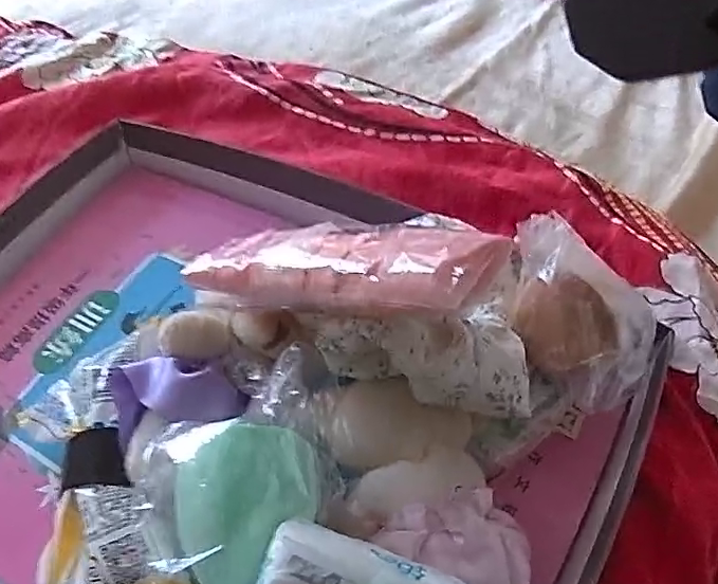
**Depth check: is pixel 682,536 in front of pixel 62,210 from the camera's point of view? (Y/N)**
Y.

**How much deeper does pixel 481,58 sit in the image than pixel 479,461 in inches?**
10.1 inches.

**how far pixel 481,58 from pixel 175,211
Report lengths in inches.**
10.3 inches.

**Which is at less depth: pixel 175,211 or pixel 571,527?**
Pixel 571,527.

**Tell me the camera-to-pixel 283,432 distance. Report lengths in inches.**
6.8 inches.

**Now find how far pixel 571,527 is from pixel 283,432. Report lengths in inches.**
4.7 inches.

